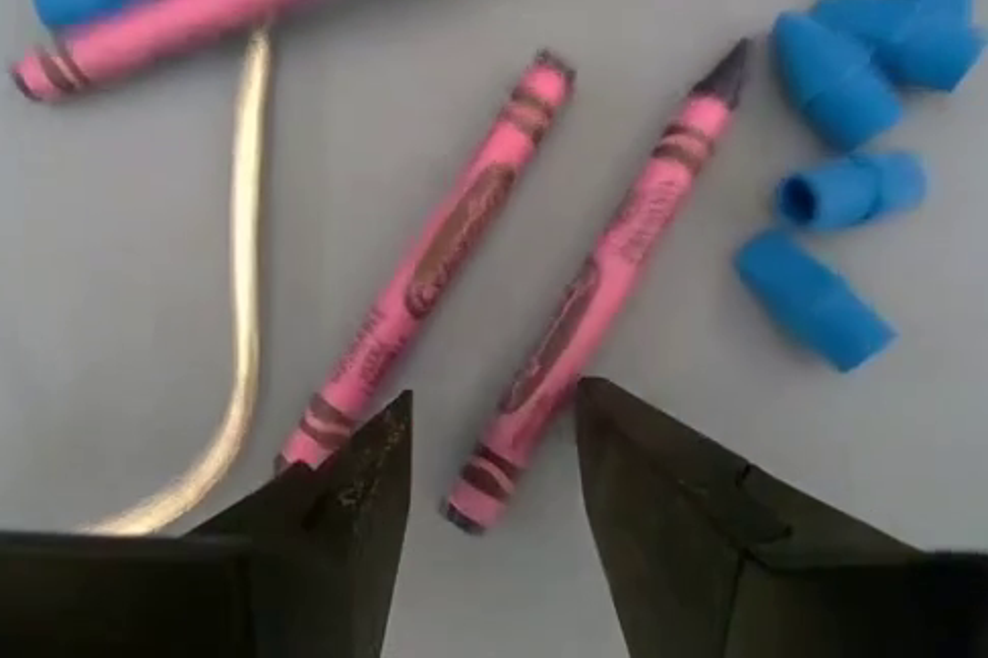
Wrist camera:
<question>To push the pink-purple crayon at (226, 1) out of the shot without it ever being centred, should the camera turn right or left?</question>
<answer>right</answer>
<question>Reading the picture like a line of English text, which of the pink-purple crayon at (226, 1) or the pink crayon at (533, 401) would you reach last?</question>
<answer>the pink crayon</answer>
